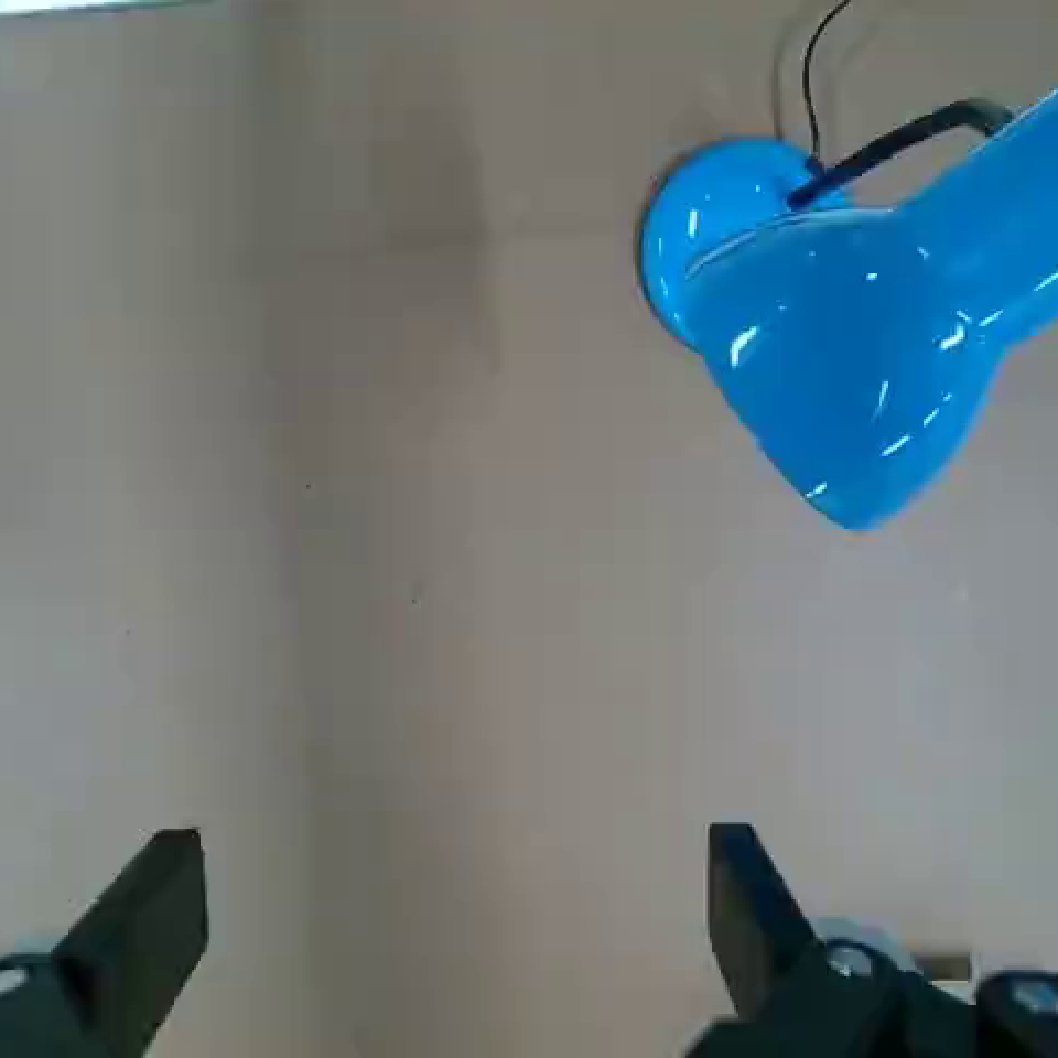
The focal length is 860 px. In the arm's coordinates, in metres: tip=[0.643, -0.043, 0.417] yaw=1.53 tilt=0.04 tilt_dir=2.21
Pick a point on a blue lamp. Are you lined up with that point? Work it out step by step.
Blue lamp: pixel (854, 329)
Where the gripper would land: (482, 559)
Error right in the image ~ 0.110 m
Error up in the image ~ 0.104 m
Image right, in the arm's axes = (cos(yaw), sin(yaw)) = (cos(1.53), sin(1.53)) = (0.041, 0.999)
Image up, in the arm's axes = (-sin(yaw), cos(yaw)) = (-0.999, 0.041)
Move = error right * image right + error up * image up = 0.110 * (0.041, 0.999) + 0.104 * (-0.999, 0.041) = (-0.099, 0.114) m
Goal = tip + move = (0.643, -0.043) + (-0.099, 0.114) = (0.544, 0.071) m
Distance to move = sqrt((-0.099)**2 + 0.114**2) = 0.151 m
Lined up (within 0.02 m)? 0.151 >= 0.02, so no
